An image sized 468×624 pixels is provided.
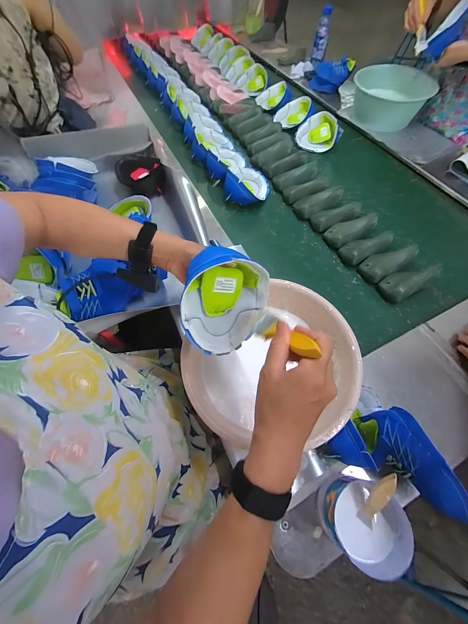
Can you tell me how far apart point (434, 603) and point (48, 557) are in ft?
5.023

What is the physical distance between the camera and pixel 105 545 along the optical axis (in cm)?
18.0

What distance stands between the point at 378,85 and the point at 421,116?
0.778 ft

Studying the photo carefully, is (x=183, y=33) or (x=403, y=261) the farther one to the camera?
(x=183, y=33)

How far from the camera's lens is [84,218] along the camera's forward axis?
34.0 cm

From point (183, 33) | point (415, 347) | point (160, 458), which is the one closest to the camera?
point (160, 458)

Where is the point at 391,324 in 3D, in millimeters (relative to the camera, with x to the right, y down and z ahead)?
(410, 34, 615)

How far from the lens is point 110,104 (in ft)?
3.519

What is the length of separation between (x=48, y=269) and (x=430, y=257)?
1052mm

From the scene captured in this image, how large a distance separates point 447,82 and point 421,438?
1.373 metres

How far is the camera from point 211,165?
2.766 ft

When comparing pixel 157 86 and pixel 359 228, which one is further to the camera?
pixel 157 86

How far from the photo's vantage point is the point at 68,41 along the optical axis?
0.820 meters

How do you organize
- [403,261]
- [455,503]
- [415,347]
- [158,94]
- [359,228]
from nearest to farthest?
[455,503]
[415,347]
[403,261]
[359,228]
[158,94]

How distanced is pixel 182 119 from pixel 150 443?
1237mm

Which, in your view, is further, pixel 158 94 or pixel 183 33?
pixel 183 33

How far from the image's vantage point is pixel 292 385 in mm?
225

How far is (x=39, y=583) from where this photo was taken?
13.5cm

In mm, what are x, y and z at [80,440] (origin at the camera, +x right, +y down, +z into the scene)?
(-124, 104, 191)

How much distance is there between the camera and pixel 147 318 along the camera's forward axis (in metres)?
0.733

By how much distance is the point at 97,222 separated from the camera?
346 mm

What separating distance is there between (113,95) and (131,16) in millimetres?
854

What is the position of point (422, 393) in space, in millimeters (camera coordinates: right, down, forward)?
(406, 174, 507)
